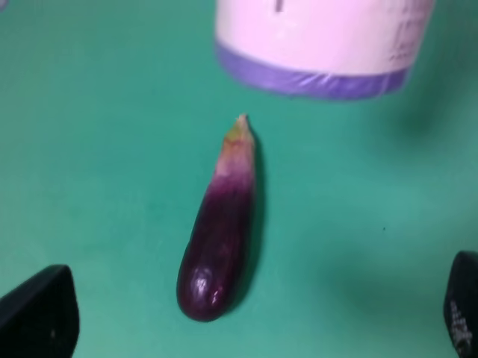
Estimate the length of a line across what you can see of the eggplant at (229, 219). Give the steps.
Real size ≈ 4.0 cm
Edge pixels: (199, 210), (251, 227)
Size in pixels = √((251 - 199)² + (227 - 210)²) = 55 px
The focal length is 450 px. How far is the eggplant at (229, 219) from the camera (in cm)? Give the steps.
Distance = focal length × real size / size in pixels = 450 × 4.0 / 55 = 32.7 cm
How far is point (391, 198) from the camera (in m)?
0.352
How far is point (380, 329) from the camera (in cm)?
31.2
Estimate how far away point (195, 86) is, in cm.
42.1
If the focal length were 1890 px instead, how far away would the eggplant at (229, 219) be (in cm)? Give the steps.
Distance = focal length × real size / size in pixels = 1890 × 4.0 / 55 = 137.5 cm
